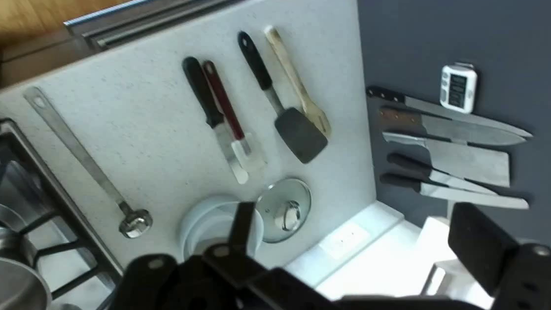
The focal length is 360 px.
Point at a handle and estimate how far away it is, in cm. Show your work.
Position in the image: (191, 65)
Edges: (187, 57), (217, 124)
Size in the image = sqrt((217 - 187)^2 + (124 - 57)^2) = 73 px
Real size: about 12.8 cm
Distance = focal length * real size / size in the image = 360 * 12.8 / 73 = 63.1 cm
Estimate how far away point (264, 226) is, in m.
0.891
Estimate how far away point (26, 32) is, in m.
1.149
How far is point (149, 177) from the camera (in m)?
0.657
